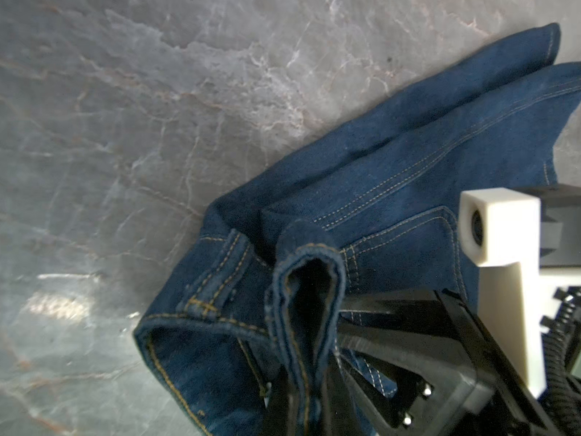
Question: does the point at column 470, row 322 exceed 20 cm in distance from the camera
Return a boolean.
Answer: false

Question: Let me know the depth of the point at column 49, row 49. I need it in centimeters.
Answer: 10.2 cm from the camera.

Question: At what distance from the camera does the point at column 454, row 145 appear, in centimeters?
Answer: Its depth is about 19.1 cm.

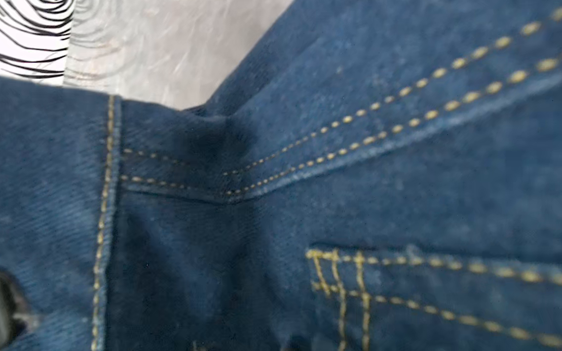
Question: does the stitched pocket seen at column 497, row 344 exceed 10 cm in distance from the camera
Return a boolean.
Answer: false

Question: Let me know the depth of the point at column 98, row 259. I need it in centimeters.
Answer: 7.5 cm from the camera.

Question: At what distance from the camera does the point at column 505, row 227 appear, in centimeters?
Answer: Its depth is about 5.8 cm.

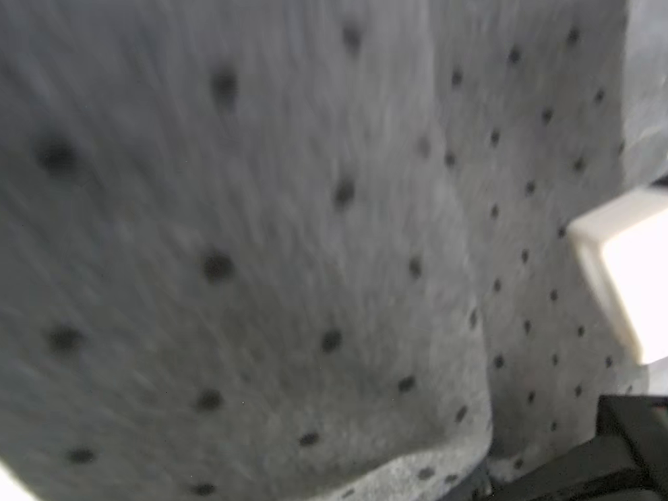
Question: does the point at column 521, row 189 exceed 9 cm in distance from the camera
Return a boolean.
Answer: true

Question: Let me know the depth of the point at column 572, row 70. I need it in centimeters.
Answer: 14.8 cm from the camera.

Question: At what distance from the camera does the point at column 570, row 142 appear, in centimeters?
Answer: Its depth is about 15.3 cm.

